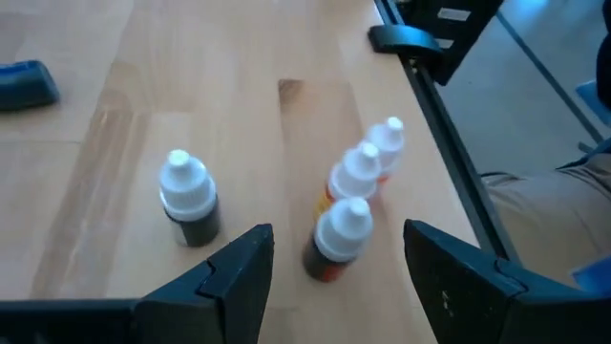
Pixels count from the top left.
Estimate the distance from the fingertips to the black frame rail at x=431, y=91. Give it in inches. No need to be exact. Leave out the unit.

6

